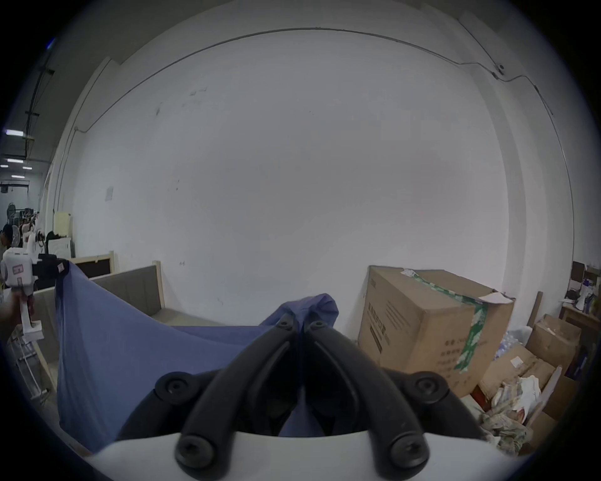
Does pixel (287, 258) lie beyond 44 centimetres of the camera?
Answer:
Yes.
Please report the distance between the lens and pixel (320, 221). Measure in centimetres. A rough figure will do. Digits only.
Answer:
101
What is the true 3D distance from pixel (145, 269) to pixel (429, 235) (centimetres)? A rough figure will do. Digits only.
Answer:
197
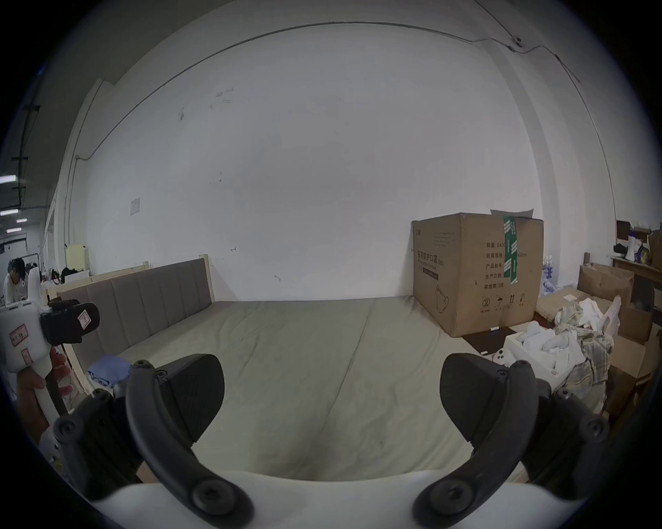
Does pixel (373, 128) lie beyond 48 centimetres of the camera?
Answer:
Yes.
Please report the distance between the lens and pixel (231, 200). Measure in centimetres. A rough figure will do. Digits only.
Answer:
129
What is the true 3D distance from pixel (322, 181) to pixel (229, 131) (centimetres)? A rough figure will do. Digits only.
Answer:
93
